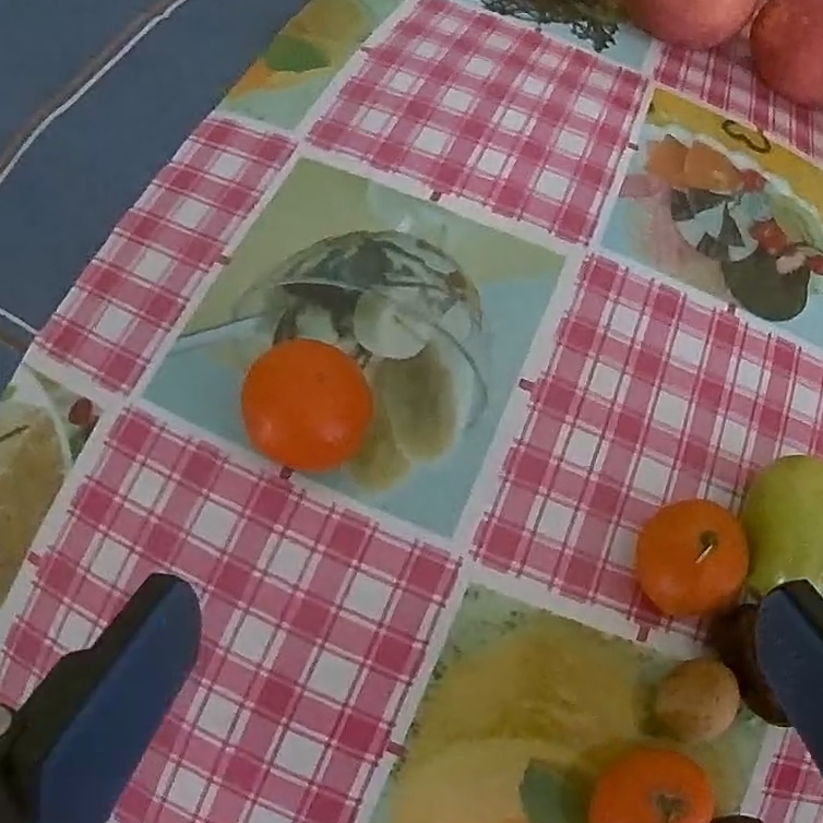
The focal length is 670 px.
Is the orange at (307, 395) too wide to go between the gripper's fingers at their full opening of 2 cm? Yes.
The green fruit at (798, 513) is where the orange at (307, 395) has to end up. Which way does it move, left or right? Right.
